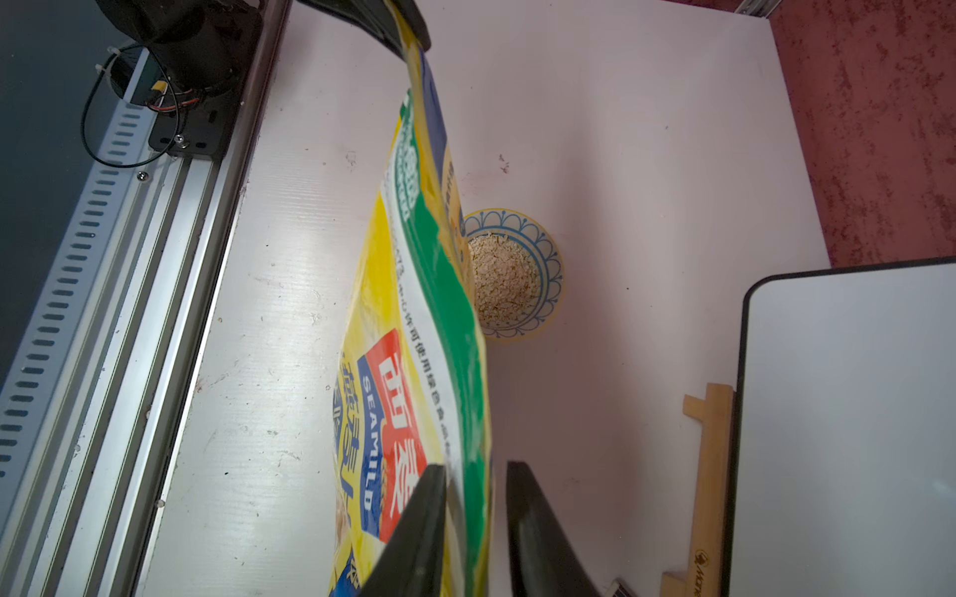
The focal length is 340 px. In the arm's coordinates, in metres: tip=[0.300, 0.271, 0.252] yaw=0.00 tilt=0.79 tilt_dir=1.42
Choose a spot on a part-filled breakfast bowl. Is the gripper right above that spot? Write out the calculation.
Part-filled breakfast bowl: at (516, 259)
Spot straight below the gripper: (474, 483)
Error right in the picture ≈ 0.071 m
Error up in the picture ≈ 0.152 m
Picture right, in the arm's axes = (cos(yaw), sin(yaw)) = (cos(0.00), sin(0.00)) = (1.000, 0.000)
Picture up, in the arm's axes = (-sin(yaw), cos(yaw)) = (0.000, 1.000)
Move = error right × picture right + error up × picture up = 0.071 × (1.000, 0.000) + 0.152 × (0.000, 1.000) = (0.071, 0.152) m
Goal = tip + move = (0.300, 0.271) + (0.071, 0.152) = (0.371, 0.423) m
Distance to move = √(0.071² + 0.152²) = 0.168 m
Lined up (within 0.02 m)? 0.168 ≥ 0.02, so no
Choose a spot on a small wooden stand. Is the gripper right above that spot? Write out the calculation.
Small wooden stand: at (702, 579)
Spot straight below the gripper: (474, 483)
Error right in the picture ≈ 0.211 m
Error up in the picture ≈ -0.098 m
Picture right, in the arm's axes = (cos(yaw), sin(yaw)) = (cos(0.00), sin(0.00)) = (1.000, 0.000)
Picture up, in the arm's axes = (-sin(yaw), cos(yaw)) = (0.000, 1.000)
Move = error right × picture right + error up × picture up = 0.211 × (1.000, 0.000) + (-0.098) × (0.000, 1.000) = (0.211, -0.098) m
Goal = tip + move = (0.300, 0.271) + (0.211, -0.098) = (0.511, 0.173) m
Distance to move = √(0.211² + (-0.098)²) = 0.233 m
Lined up (within 0.02 m)? 0.233 ≥ 0.02, so no
